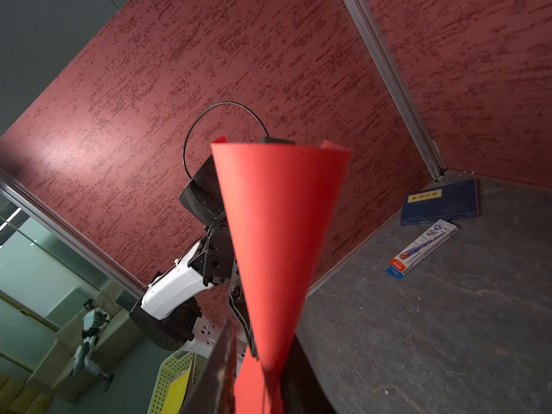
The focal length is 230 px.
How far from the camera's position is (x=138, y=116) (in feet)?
1.96

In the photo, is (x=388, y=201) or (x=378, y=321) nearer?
(x=378, y=321)

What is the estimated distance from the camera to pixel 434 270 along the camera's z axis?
2.044 ft

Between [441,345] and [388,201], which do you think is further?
[388,201]

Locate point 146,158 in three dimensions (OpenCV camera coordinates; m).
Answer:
(-0.376, -0.132, 0.634)

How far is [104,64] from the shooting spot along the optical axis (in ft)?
1.79

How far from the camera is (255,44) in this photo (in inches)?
24.44

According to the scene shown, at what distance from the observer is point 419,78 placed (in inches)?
26.98

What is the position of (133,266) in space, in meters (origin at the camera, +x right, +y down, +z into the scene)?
(-0.466, 0.181, 0.719)

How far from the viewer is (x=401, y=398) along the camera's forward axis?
19.28 inches

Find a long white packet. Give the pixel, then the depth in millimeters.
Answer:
[422,249], 665 millimeters

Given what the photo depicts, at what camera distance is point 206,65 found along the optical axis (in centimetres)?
60.2

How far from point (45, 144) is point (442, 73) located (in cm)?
104.4

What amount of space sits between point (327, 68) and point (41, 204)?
895mm

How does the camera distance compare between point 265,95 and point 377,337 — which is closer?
point 377,337

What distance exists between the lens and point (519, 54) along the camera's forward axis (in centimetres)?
47.0

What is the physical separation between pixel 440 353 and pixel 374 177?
501 mm

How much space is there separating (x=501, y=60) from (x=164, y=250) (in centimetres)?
93.6

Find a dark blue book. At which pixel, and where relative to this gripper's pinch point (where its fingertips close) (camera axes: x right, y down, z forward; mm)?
[440, 202], offset (493, -62, 644)

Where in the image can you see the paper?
(280,222)
